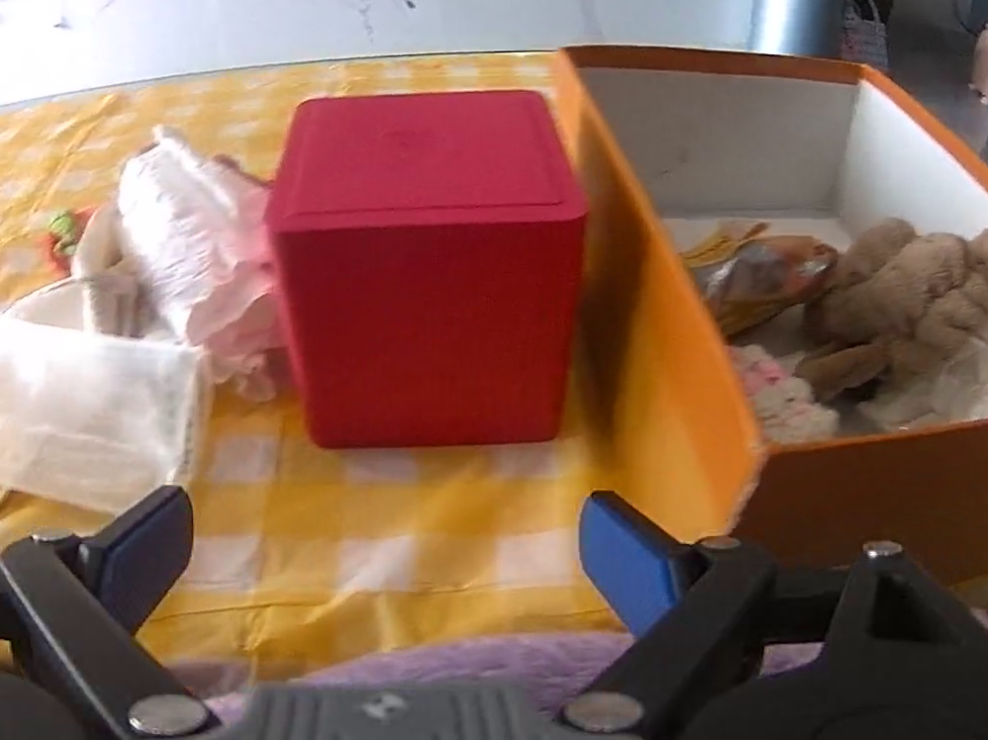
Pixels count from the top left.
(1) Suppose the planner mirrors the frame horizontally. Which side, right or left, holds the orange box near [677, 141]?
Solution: left
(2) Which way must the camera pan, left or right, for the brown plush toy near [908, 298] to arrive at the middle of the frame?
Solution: right
